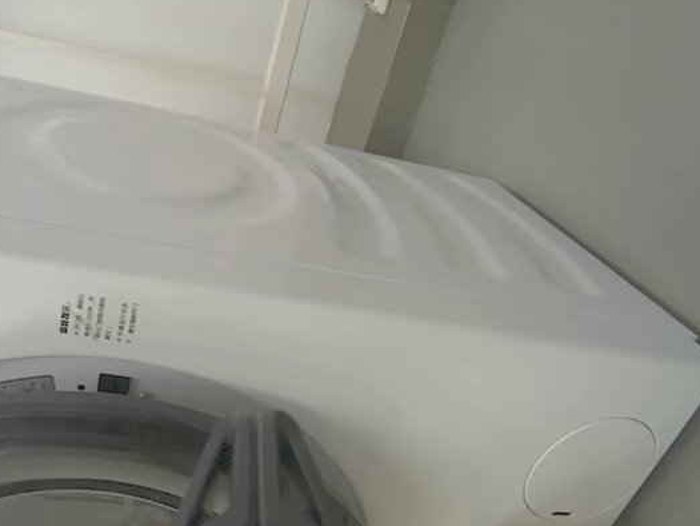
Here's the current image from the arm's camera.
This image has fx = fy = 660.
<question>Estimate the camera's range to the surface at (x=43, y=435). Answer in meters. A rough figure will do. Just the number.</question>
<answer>0.33</answer>
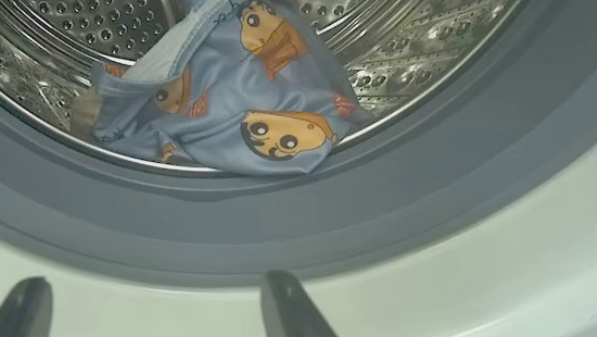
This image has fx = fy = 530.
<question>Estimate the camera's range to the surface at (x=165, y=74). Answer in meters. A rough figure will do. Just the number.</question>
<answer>0.28</answer>
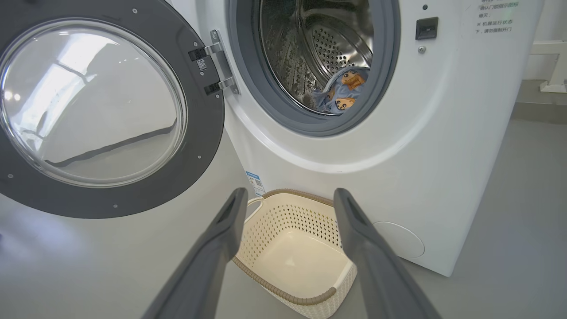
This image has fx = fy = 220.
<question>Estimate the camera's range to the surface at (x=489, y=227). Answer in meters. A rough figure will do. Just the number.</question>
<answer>0.47</answer>
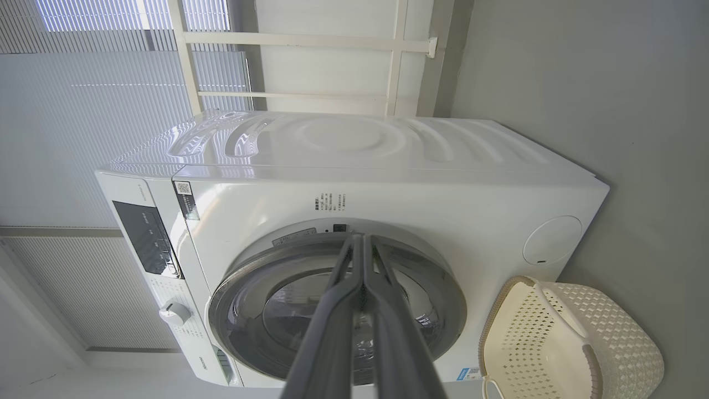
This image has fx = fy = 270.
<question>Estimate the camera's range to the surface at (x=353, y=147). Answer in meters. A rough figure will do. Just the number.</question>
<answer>0.49</answer>
